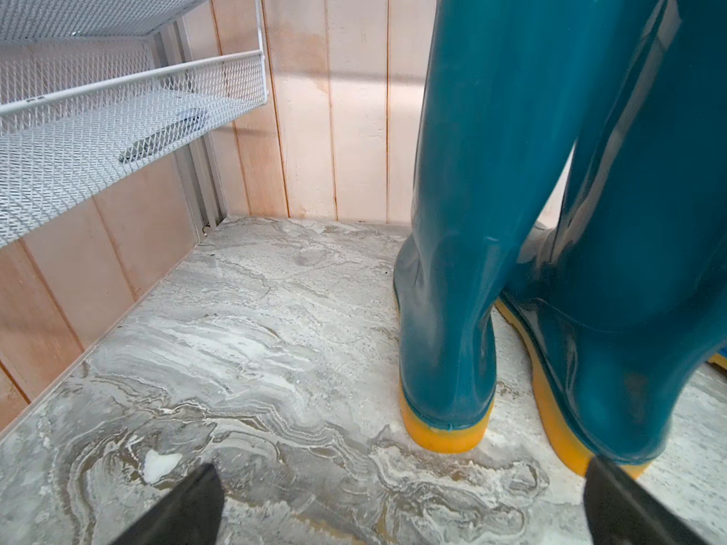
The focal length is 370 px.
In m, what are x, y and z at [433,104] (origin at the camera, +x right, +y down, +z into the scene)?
(0.023, -0.051, 0.116)

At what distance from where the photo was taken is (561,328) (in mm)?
214

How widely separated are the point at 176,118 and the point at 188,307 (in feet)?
0.478

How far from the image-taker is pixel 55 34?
293mm

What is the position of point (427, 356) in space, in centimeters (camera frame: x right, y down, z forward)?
(3.3, 4.0, 18.4)

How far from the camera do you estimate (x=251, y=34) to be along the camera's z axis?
40.6 centimetres

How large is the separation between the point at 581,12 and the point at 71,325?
38.9 cm

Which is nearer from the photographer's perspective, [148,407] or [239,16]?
[148,407]

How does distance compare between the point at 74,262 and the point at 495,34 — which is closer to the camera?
the point at 495,34

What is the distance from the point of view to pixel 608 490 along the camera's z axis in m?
0.078

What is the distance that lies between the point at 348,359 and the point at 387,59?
299mm

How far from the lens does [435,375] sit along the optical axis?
7.25 inches

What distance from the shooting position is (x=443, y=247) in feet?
0.454

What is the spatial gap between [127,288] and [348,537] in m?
0.300

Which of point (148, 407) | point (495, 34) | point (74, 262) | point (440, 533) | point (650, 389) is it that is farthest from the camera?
point (74, 262)

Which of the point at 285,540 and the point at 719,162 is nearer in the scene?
the point at 719,162

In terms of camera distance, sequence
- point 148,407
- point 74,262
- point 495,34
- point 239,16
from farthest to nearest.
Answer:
point 239,16
point 74,262
point 148,407
point 495,34

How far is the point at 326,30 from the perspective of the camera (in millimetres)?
391

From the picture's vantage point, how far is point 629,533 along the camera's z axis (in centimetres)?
7.0

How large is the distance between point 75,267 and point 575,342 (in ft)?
1.252

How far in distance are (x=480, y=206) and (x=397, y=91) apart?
329 mm

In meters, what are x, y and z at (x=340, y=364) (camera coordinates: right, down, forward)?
(-0.016, 0.064, 0.278)

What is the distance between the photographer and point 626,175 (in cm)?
15.0
